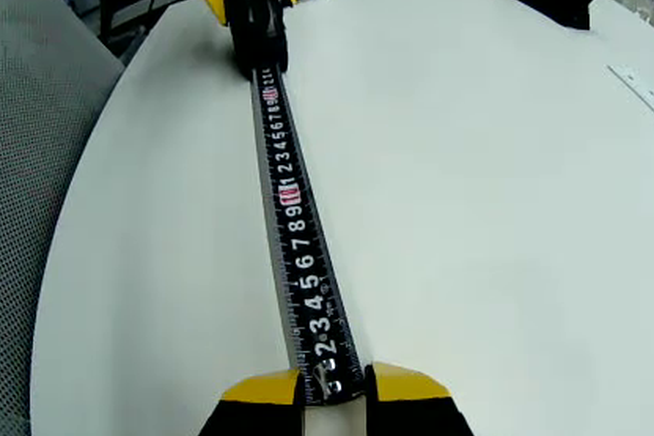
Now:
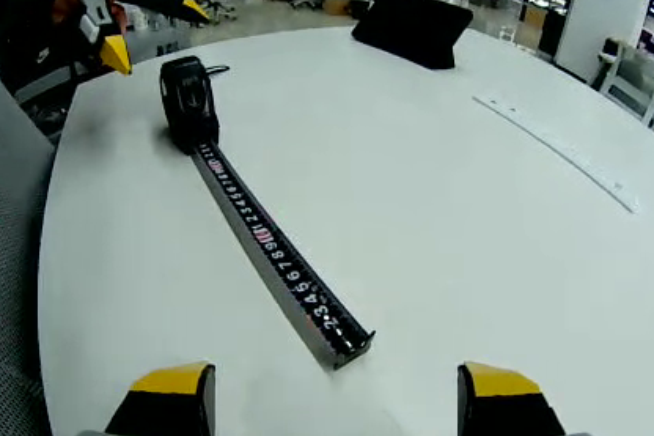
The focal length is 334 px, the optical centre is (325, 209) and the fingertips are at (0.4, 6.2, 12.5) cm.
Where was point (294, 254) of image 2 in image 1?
[317, 229]
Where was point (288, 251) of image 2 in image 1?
[312, 222]
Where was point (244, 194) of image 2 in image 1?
[288, 134]
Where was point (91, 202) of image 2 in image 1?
[137, 129]
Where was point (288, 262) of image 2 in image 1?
[306, 239]
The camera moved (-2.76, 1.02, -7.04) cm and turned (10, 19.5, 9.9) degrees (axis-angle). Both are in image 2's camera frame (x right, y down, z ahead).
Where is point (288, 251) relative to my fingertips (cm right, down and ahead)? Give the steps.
Match in image 1: (312, 222)
Lens distortion: small
Without the rotation = (312, 222) rotated by (-10, -19.5, -9.9) degrees = (199, 298)
Parallax in x = 199 - 288 = -89 px
Pixels from centre = 199 - 325 = -126 px
Depth = (focal length * move right - pixels from centre * move ahead) / parallax = (334 * (-2.76) - (-126) * (-7.04)) / (-89) = (-921.84 - 887.04) / (-89) = -1808.88 / (-89) = 20.3 cm
Right of the camera = (x - centre x) * depth / focal length = (288 - 325) * 20.3 / 334 = -2.2 cm
Down from the camera = (y - centre y) * depth / focal length = (251 - 209) * 20.3 / 334 = 2.6 cm
From the fingertips = (right, down, depth) - fingertips = (-2.2, 2.6, 20.3) - (0.4, 6.2, 12.5) = (-2.6, -3.6, 7.8) cm
Between the fingers? no
